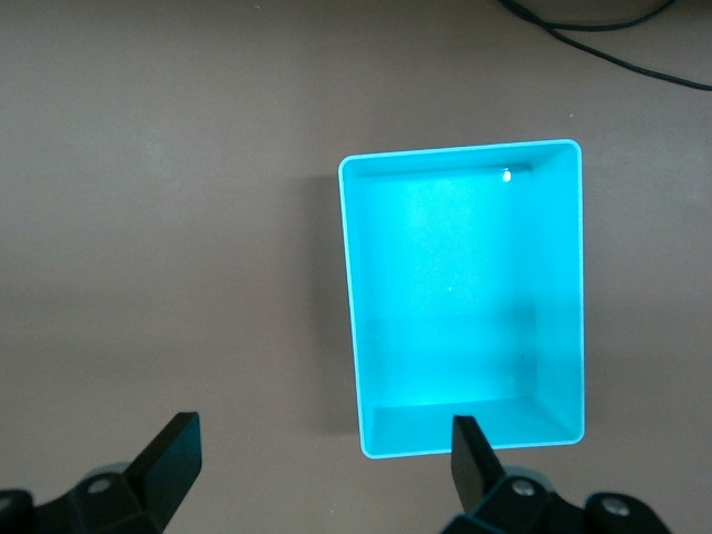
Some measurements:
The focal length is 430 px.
[INFO] which nearer point [50, 239] vs point [523, 442]: point [523, 442]
[INFO] sensor-to-bin located at [462, 299] distance: 53.5 cm
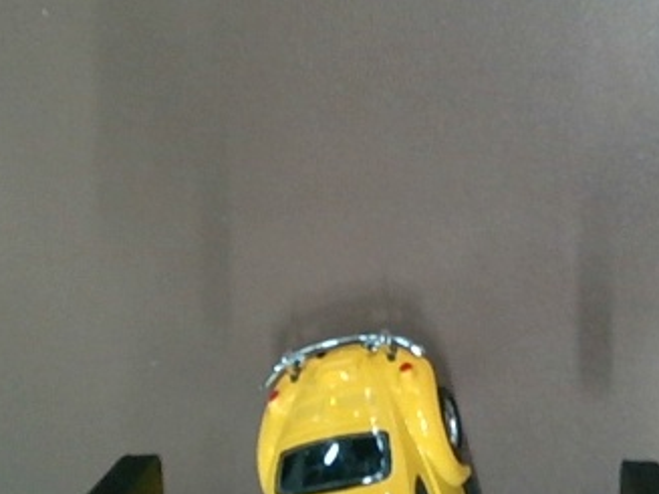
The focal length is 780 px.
[INFO] which nearer point [194, 255] vs point [581, 351]: point [581, 351]
[INFO] sensor-to-point [228, 257] distance: 20.4 cm
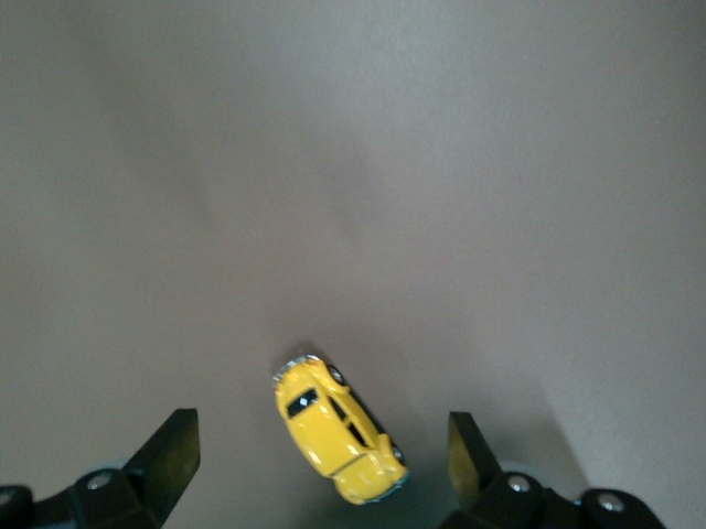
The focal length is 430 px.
[INFO] sensor-to-point [545, 452] distance: 28.4 cm
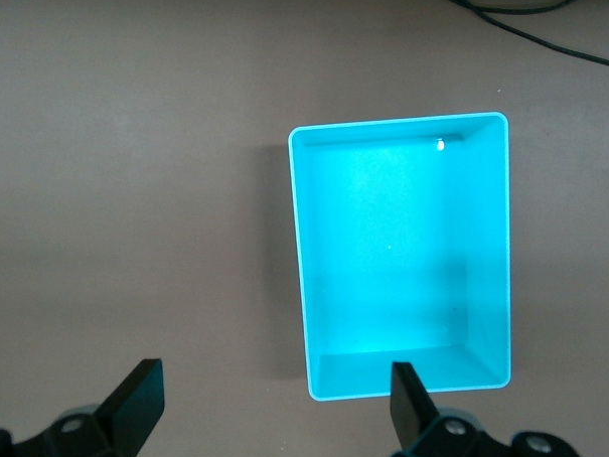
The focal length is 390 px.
[INFO] sensor-to-bin located at [304, 275] distance: 45.0 cm
